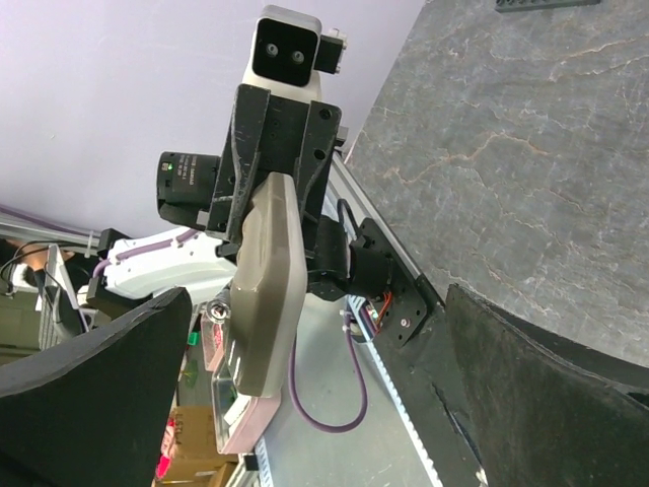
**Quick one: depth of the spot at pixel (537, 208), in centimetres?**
I'd estimate 40.4 centimetres.

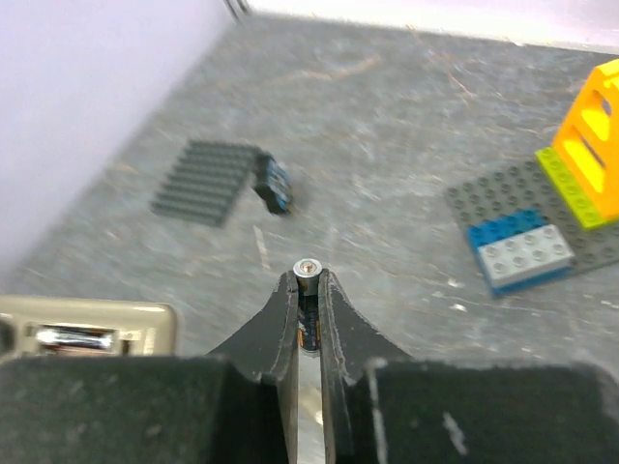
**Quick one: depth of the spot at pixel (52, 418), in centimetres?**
I'd estimate 3.1 centimetres.

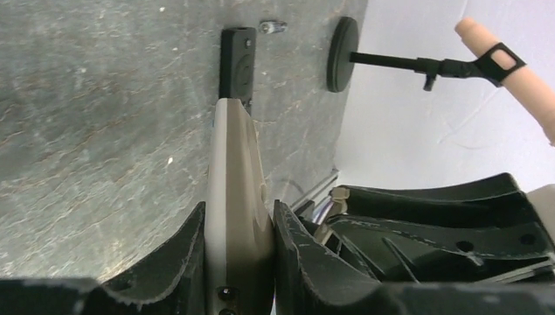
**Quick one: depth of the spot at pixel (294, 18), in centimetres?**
I'd estimate 40.1 centimetres.

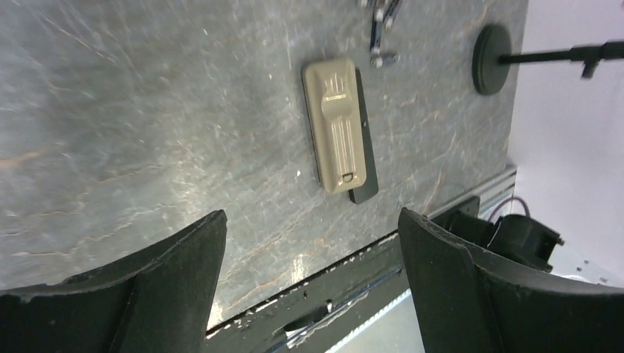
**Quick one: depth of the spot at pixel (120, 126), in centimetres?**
I'd estimate 21.1 centimetres.

